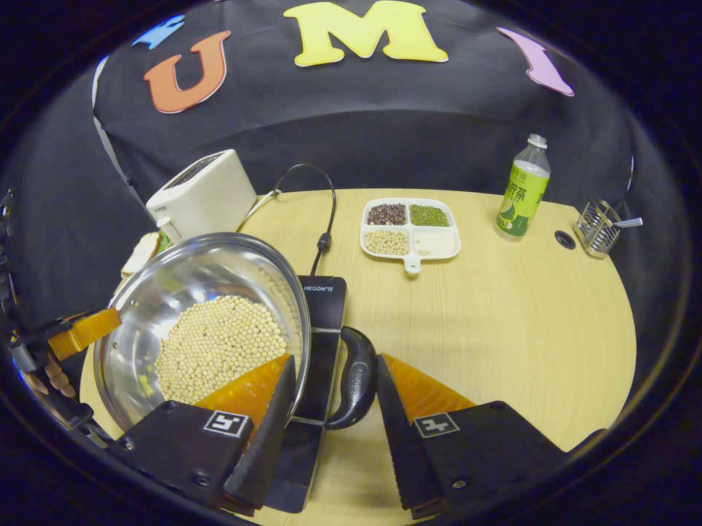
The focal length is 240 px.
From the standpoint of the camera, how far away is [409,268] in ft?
1.037

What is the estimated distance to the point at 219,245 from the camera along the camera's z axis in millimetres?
233

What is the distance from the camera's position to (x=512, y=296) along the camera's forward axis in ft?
0.920

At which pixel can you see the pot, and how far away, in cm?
(186, 286), 24.2 cm

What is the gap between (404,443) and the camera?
6.1 centimetres

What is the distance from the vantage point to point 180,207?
0.298m

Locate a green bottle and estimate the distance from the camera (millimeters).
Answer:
(521, 191), 277 millimeters

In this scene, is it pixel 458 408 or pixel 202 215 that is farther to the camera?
pixel 202 215

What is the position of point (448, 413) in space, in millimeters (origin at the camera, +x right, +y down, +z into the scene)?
(41, 67, 70)

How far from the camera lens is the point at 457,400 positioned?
8.2 centimetres

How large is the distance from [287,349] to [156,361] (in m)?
0.182

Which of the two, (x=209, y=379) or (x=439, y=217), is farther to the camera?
(x=439, y=217)

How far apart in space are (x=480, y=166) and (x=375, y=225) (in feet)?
1.317

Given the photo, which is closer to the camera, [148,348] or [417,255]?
[148,348]

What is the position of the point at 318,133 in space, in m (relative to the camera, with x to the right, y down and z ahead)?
(-0.077, -0.378, 0.515)

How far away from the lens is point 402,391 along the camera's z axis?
0.096 meters

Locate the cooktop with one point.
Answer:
[322, 296]

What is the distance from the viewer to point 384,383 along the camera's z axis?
0.112 meters

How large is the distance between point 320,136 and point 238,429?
0.640m

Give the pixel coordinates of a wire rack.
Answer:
[599, 220]

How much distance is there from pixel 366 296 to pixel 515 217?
0.289 meters
